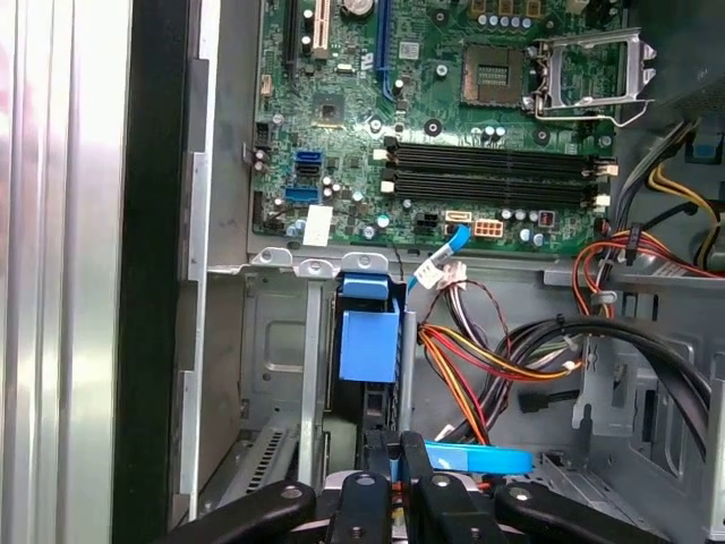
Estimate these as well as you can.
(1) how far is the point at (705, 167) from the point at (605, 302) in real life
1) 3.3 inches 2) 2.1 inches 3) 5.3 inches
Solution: 3) 5.3 inches
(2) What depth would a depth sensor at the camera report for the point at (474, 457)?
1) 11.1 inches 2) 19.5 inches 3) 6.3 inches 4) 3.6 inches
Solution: 3) 6.3 inches
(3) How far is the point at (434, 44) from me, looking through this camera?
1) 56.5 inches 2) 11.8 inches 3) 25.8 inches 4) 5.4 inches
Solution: 2) 11.8 inches
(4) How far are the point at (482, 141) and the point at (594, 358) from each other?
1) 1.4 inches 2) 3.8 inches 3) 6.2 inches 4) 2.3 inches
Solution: 3) 6.2 inches
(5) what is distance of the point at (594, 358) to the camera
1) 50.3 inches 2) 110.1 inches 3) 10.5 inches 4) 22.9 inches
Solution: 3) 10.5 inches
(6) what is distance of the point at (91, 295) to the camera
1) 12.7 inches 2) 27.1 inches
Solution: 1) 12.7 inches
